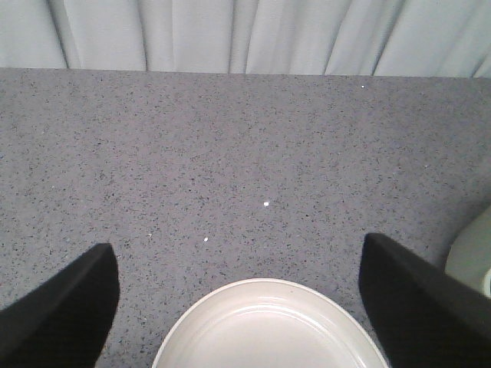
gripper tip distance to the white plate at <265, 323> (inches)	10.0
